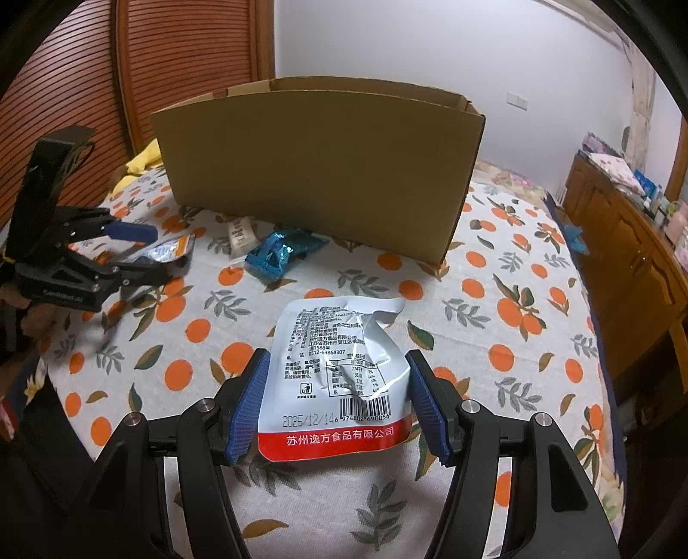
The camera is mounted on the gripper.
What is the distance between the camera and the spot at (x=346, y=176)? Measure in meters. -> The distance from the camera to the spot at (x=346, y=176) comes out to 0.175m.
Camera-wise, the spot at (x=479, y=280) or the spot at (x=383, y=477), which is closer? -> In this photo, of the spot at (x=479, y=280) and the spot at (x=383, y=477), the one closer to the camera is the spot at (x=383, y=477).
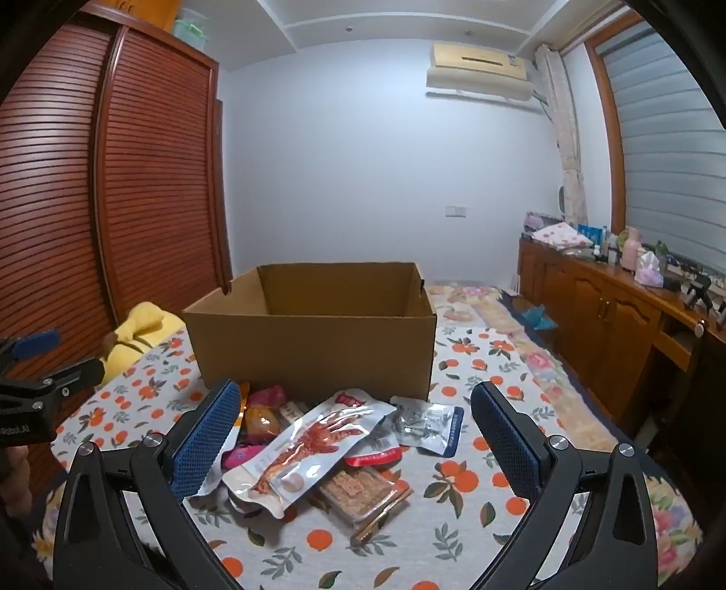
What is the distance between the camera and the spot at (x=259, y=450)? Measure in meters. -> The distance from the camera to the spot at (x=259, y=450) comes out to 0.221m.
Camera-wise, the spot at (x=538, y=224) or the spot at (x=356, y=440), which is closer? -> In this photo, of the spot at (x=538, y=224) and the spot at (x=356, y=440), the one closer to the camera is the spot at (x=356, y=440).
